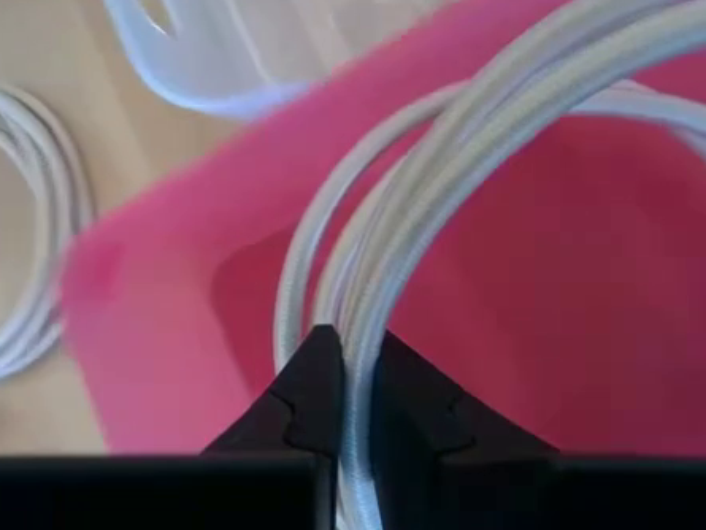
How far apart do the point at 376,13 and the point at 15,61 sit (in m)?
0.173

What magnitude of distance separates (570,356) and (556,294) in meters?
0.020

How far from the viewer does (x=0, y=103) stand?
0.736ft

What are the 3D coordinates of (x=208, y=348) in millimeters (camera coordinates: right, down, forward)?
(-56, 32, 196)

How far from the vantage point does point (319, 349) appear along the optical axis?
0.297ft

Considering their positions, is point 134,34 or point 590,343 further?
point 134,34

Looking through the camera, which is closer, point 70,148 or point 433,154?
point 433,154

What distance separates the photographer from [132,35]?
20.7cm

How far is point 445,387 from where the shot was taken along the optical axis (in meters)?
0.078

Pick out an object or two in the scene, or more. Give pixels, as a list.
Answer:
- white cable [441, 167]

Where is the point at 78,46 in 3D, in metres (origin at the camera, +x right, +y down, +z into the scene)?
(-0.123, -0.098, 0.218)

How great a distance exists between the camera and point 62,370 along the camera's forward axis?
0.709ft

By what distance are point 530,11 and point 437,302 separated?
0.316 ft

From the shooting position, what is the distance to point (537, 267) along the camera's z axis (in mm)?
170

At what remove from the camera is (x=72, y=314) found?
8.33 inches

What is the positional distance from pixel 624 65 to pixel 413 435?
0.196ft

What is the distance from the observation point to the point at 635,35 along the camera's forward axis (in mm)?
76

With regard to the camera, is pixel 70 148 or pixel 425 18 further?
pixel 70 148
